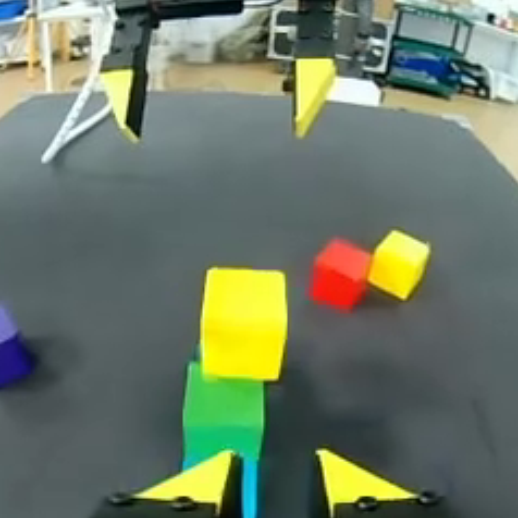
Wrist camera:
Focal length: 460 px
**Question:** If you slide a sheet of paper up over the printed photo from its bottom edge, which of the yellow cube at 247,299 or the green cube at 223,408 gets hidden first?
[1] the yellow cube [2] the green cube
**Answer:** 2

**Question:** Zoomed in at the bottom of this image and scrolling up, which of the yellow cube at 247,299 or the green cube at 223,408 comes into view first?
[1] the yellow cube [2] the green cube
**Answer:** 2

**Question:** To pan the camera from the red cube at 344,266 toward the yellow cube at 247,299, which way should it not turn, left or right?
[1] right [2] left
**Answer:** 1

**Question:** In the camera image, the yellow cube at 247,299 is present on which side of the red cube at 344,266: left or right?
[1] right [2] left
**Answer:** 2

**Question:** Lowering the maximum range of a depth filter until one of the yellow cube at 247,299 or the red cube at 344,266 is dropped, which goes first?
[1] the yellow cube [2] the red cube
**Answer:** 2

**Question:** Suppose a person claims the yellow cube at 247,299 is farther from the lens than the red cube at 344,266. Is that person right or wrong?
[1] right [2] wrong
**Answer:** 2

